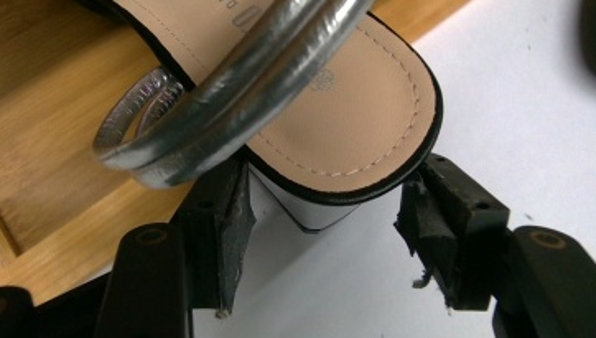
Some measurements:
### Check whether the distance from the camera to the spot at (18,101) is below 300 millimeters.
Yep.

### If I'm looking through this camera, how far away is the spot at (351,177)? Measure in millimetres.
76 millimeters.

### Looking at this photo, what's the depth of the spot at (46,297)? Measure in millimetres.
126 millimeters.

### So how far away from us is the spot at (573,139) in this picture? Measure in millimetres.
157 millimeters.

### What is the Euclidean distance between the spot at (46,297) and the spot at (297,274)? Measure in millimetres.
89 millimeters.

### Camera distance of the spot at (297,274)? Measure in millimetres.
140 millimeters.

